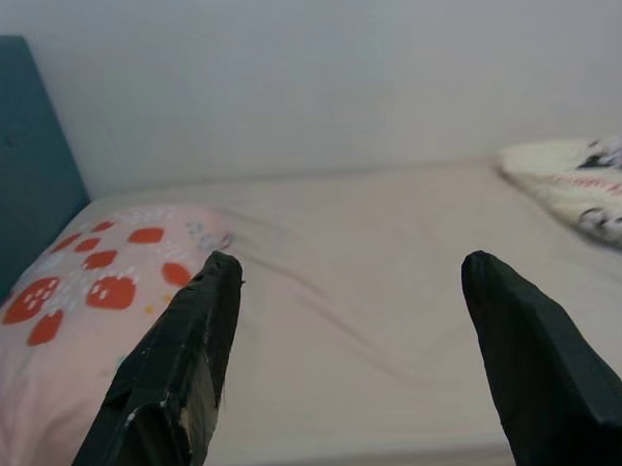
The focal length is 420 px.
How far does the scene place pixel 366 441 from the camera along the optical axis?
56.4 centimetres

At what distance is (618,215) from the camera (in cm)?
85.1

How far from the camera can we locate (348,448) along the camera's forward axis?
1.833 feet

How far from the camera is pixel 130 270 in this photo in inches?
25.82

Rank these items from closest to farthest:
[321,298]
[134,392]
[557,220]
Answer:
[134,392] < [321,298] < [557,220]

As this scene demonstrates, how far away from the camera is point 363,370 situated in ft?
2.15

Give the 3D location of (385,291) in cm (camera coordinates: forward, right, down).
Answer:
(80.4, 14.0, 11.0)

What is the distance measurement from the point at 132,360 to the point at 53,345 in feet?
1.86

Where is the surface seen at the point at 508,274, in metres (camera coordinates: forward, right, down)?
(0.089, 0.041, 0.009)

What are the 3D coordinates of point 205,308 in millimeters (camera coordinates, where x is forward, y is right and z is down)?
(80, -20, 14)

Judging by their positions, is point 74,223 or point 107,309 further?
point 74,223

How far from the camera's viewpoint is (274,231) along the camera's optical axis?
3.286 feet

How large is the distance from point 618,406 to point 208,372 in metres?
0.06

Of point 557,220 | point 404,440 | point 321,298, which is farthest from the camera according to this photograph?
point 557,220

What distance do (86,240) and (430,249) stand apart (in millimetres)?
669

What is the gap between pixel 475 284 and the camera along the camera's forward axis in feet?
0.31

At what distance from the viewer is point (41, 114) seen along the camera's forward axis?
3.486 ft

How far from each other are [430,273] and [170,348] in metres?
0.81

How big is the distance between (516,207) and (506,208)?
26 mm

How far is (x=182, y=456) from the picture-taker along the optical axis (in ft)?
0.22

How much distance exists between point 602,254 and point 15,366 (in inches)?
39.82

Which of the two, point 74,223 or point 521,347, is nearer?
point 521,347

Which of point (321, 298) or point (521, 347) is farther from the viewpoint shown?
point (321, 298)
